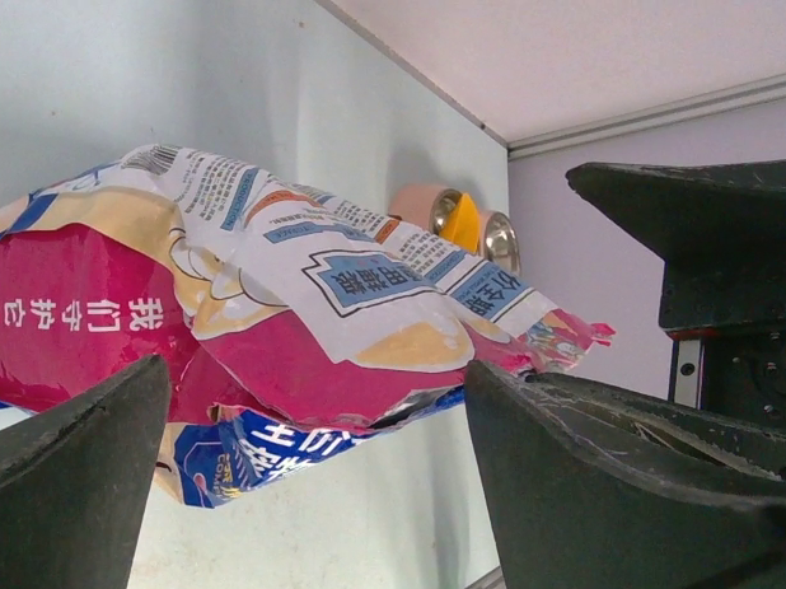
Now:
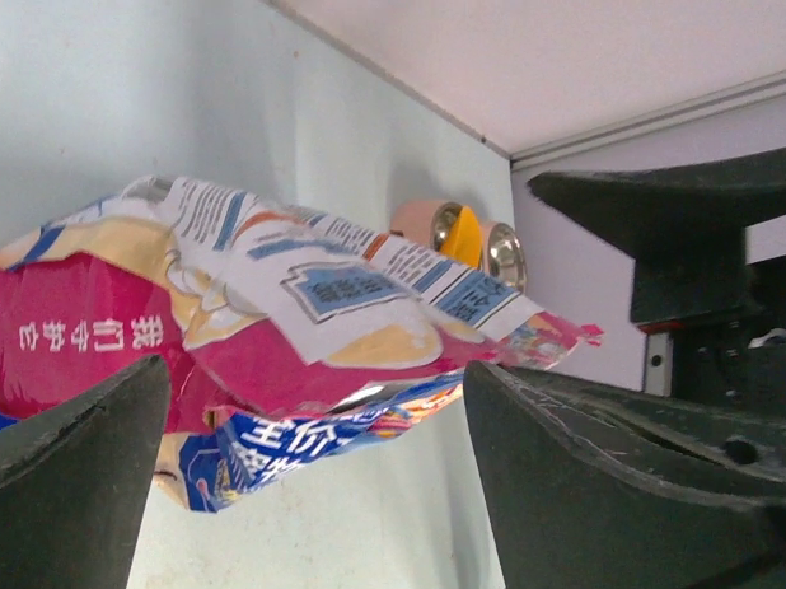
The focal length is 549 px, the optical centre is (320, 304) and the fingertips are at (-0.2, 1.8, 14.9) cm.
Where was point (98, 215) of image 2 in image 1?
[94, 184]
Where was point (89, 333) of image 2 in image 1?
[82, 313]
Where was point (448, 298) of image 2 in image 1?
[461, 290]
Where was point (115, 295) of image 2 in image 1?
[112, 273]
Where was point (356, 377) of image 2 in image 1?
[387, 379]
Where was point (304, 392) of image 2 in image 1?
[331, 394]
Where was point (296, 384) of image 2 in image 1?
[322, 385]
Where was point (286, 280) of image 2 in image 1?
[307, 268]
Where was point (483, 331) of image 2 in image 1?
[501, 328]
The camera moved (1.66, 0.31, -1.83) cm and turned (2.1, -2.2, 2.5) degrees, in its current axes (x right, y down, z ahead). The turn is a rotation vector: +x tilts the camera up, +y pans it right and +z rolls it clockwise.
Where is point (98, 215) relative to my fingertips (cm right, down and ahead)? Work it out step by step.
In image 1: (94, 184)
Lens distortion: small
Corrected for the turn = (94, 184) rotated by (-2.1, 2.2, -2.5) degrees = (115, 216)
Parallax in x = 115 − 98 = 17 px
Pixels from centre = 115 − 320 = -205 px
Depth = (focal length × move right − pixels from centre × move ahead) / parallax = (549 × 1.66 − (-205) × (-1.83)) / 17 = (911.34 − 375.15) / 17 = 536.19 / 17 = 31.5 cm
Right of the camera = (x − centre x) × depth / focal length = (98 − 320) × 31.5 / 549 = -12.7 cm
Down from the camera = (y − centre y) × depth / focal length = (215 − 304) × 31.5 / 549 = -5.1 cm
From the fingertips = (right, down, depth) − fingertips = (-12.7, -5.1, 31.5) − (-0.2, 1.8, 14.9) = (-12.5, -6.9, 16.6) cm
Between the fingers? no
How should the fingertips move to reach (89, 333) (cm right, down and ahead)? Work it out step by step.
In image 1: (82, 313)
Lens distortion: small
Corrected for the turn = (82, 313) rotated by (-2.1, 2.2, -2.5) degrees = (107, 343)
Parallax in x = 107 − 89 = 18 px
Pixels from centre = 107 − 320 = -213 px
Depth = (focal length × move right − pixels from centre × move ahead) / parallax = (549 × 1.66 − (-213) × (-1.83)) / 18 = (911.34 − 389.79) / 18 = 521.55 / 18 = 29.0 cm
Right of the camera = (x − centre x) × depth / focal length = (89 − 320) × 29.0 / 549 = -12.2 cm
Down from the camera = (y − centre y) × depth / focal length = (333 − 304) × 29.0 / 549 = 1.5 cm
From the fingertips = (right, down, depth) − fingertips = (-12.2, 1.5, 29.0) − (-0.2, 1.8, 14.9) = (-12.0, -0.3, 14.1) cm
Between the fingers? no
